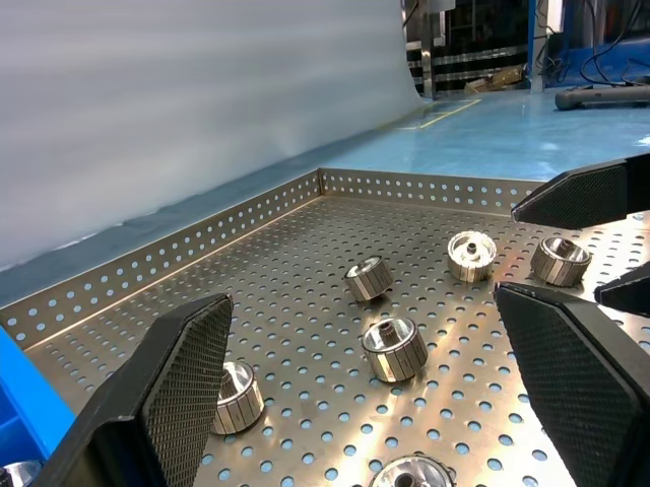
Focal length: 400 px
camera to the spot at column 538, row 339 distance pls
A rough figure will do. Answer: around 9 cm
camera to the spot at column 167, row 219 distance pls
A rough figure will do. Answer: around 61 cm
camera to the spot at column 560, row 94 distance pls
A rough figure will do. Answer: around 89 cm
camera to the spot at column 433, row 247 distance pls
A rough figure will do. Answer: around 38 cm
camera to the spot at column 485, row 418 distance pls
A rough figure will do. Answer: around 20 cm
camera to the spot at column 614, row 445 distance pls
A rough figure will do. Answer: around 6 cm
